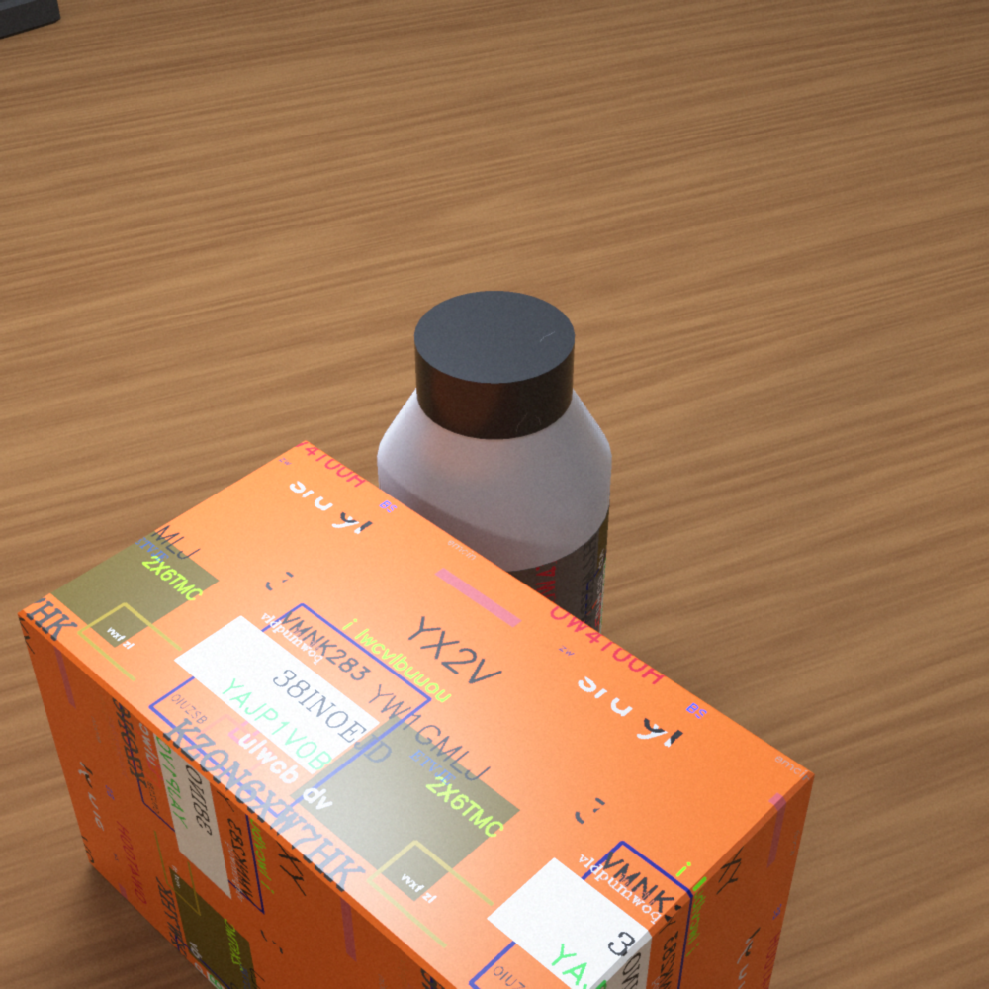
What's the camera depth reading for the spot at pixel (216,880)? [centimeters] Round it. Reply in plain English. -> From where the picture was taken, the spot at pixel (216,880) is about 26 cm away.
What's the camera depth reading for the spot at pixel (319,825)? [centimeters] Round it. Reply in plain English. -> From where the picture was taken, the spot at pixel (319,825) is about 23 cm away.
What's the camera depth reading for the spot at pixel (627,473)? [centimeters] Round it. Reply in plain English. -> From where the picture was taken, the spot at pixel (627,473) is about 40 cm away.
What's the camera depth reading for the spot at pixel (603,460)? [centimeters] Round it. Reply in plain English. -> From where the picture was taken, the spot at pixel (603,460) is about 30 cm away.
What's the camera depth reading for the spot at pixel (436,782)? [centimeters] Round it. Reply in plain English. -> From where the picture was taken, the spot at pixel (436,782) is about 23 cm away.
What's the camera depth reading for the spot at pixel (433,235)? [centimeters] Round it. Reply in plain English. -> From where the picture was taken, the spot at pixel (433,235) is about 49 cm away.
